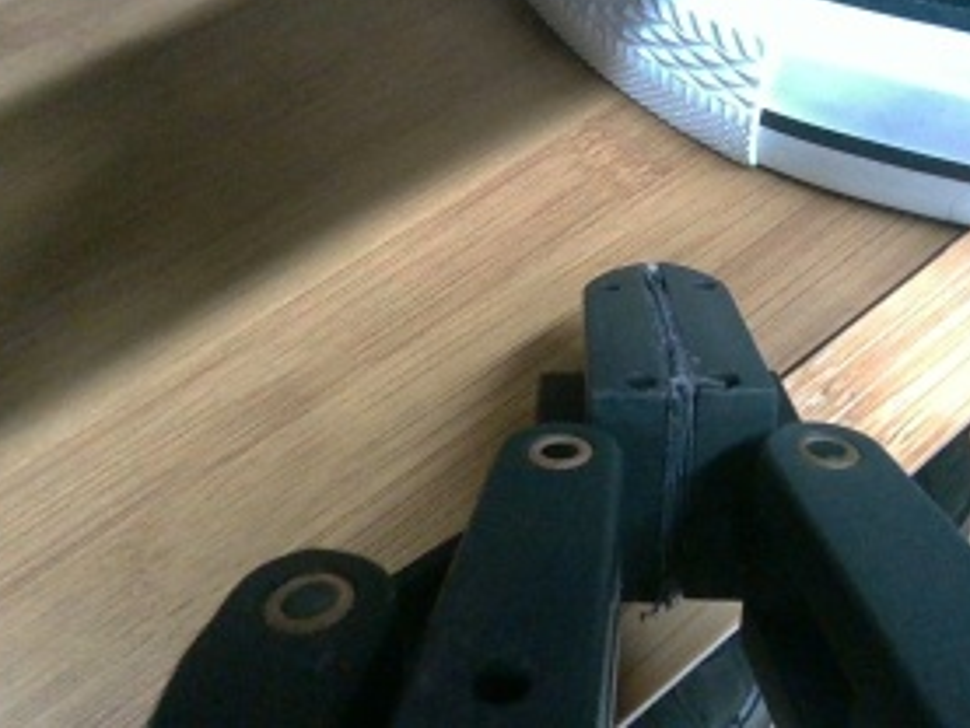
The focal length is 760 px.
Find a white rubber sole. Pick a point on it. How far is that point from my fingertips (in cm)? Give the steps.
Where the fingertips would meet: at (643, 359), depth ≈ 11.4 cm
White rubber sole: at (957, 124), depth ≈ 11.0 cm
Forward = object depth − fingertip depth = 11.0 − 11.4 = -0.4 cm
Right of the fingertips ≈ 4.5 cm
Down from the fingertips ≈ -3.4 cm
Straight-line distance = √(forward² + right² + down²) = √((-0.4)² + 4.5² + (-3.4)²) = 5.7 cm
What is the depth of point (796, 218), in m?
0.127
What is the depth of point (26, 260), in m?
0.136
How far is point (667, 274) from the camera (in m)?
0.097
